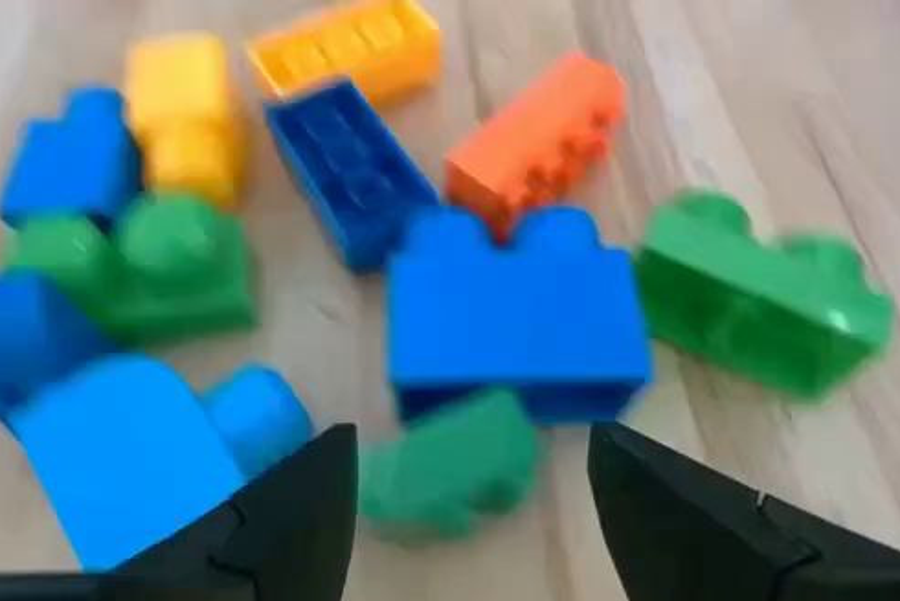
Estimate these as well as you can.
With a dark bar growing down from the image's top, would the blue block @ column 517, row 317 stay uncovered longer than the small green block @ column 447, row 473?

No

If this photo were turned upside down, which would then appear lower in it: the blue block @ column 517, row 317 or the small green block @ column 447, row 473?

The blue block

